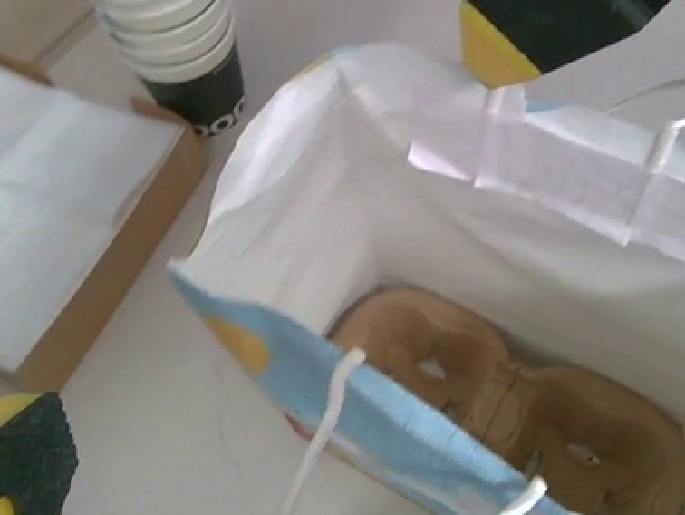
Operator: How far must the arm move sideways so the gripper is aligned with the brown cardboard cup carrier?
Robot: Right: 8.4 centimetres.
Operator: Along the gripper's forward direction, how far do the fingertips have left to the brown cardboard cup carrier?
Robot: ~25.3 centimetres.
